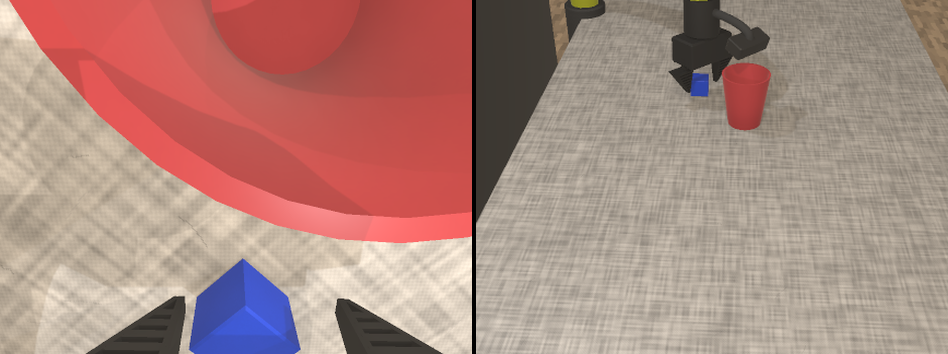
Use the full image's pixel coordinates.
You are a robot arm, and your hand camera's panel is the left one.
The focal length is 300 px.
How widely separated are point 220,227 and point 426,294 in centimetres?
10.5

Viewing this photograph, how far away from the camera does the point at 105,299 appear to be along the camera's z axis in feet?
0.475

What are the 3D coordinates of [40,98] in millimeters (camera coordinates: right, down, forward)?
(-73, -29, 112)

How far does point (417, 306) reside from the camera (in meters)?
0.148

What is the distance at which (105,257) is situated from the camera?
0.137 m

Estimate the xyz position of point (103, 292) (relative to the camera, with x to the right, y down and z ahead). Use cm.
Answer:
(-6.3, 5.5, 14.3)

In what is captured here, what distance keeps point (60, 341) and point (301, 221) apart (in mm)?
174

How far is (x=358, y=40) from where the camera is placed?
9.4 centimetres

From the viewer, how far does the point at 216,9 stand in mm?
100

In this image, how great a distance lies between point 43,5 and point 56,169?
0.373 ft

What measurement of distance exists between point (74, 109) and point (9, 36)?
31 mm

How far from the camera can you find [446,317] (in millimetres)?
151

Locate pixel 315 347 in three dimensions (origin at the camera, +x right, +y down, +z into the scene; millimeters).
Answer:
(41, 88, 157)

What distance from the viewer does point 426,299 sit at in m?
0.147

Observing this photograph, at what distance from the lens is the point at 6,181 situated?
0.406 feet

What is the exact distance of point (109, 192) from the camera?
0.413 feet
